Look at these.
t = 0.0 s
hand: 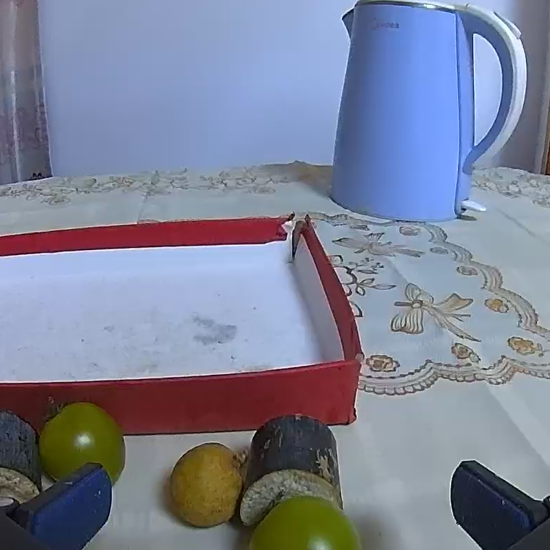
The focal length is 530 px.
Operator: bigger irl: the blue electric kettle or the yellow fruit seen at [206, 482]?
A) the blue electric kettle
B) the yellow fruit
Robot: A) the blue electric kettle
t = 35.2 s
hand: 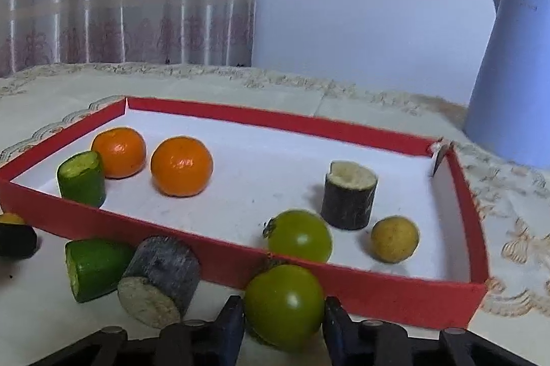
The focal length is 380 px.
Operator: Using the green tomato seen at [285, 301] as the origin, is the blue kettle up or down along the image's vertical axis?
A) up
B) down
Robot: A) up
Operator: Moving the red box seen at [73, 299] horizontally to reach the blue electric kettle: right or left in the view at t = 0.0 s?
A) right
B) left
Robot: A) right
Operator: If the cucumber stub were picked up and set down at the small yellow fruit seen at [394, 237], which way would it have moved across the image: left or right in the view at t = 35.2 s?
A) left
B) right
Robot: B) right
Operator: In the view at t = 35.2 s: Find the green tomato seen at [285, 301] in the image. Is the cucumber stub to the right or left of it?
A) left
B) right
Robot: A) left
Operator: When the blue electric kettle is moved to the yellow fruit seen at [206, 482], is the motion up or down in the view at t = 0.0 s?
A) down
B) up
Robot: A) down
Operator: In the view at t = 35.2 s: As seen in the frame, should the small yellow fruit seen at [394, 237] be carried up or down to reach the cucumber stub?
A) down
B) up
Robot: B) up
